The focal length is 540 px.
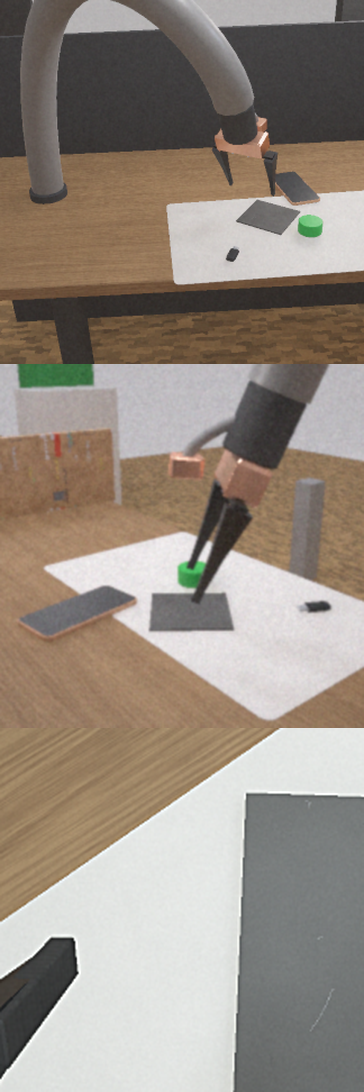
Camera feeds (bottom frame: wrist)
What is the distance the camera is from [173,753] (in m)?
0.197

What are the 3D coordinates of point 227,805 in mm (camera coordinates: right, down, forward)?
(16, -37, 193)

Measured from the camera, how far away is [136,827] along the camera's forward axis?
0.199 m

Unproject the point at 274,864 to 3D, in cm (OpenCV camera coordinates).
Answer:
(3.2, -1.6, 18.6)

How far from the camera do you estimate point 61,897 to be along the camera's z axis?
7.95 inches

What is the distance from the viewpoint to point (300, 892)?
18.4cm

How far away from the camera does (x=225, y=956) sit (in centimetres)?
19.2

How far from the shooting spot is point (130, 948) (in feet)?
0.647

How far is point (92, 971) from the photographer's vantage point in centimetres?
19.9

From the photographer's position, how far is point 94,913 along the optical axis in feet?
0.655

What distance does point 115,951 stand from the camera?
19.8cm

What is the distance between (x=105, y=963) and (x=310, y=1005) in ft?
0.240

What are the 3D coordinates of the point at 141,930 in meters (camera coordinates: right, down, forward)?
(-0.014, 0.007, 0.197)
